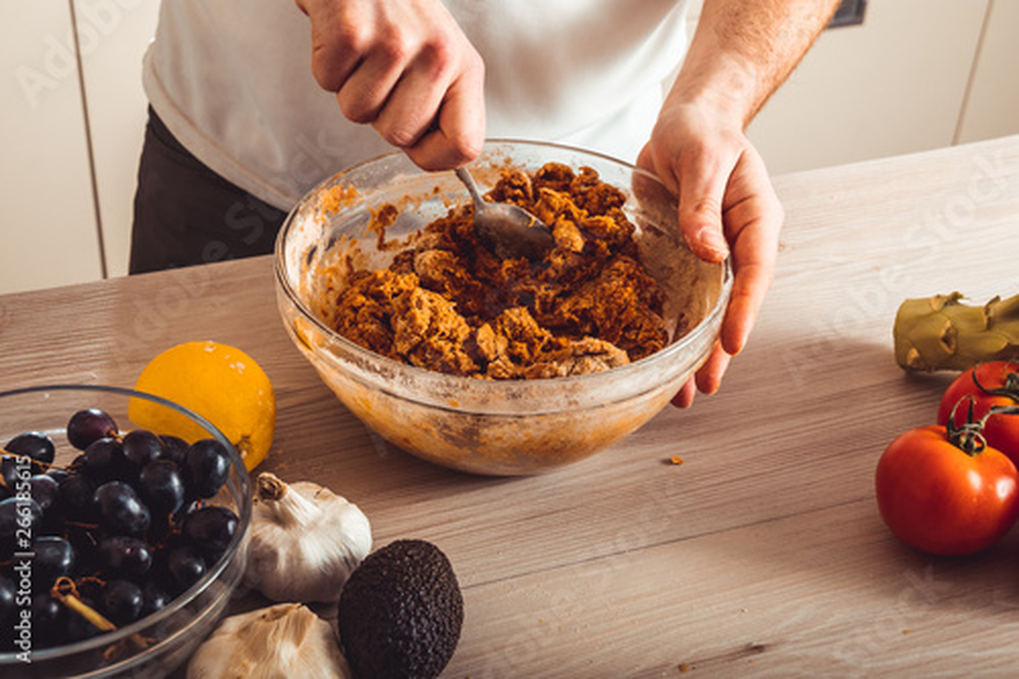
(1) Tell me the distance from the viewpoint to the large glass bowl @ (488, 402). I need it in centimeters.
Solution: That's 76.6 cm.
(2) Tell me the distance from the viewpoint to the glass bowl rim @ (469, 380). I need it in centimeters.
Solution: That's 76.0 cm.
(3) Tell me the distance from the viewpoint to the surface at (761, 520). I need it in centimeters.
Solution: That's 83.5 cm.
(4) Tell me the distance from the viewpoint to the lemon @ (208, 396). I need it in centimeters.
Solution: That's 81.8 cm.
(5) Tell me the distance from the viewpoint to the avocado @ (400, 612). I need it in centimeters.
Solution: That's 71.6 cm.
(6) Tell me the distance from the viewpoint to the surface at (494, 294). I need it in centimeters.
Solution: That's 89.9 cm.
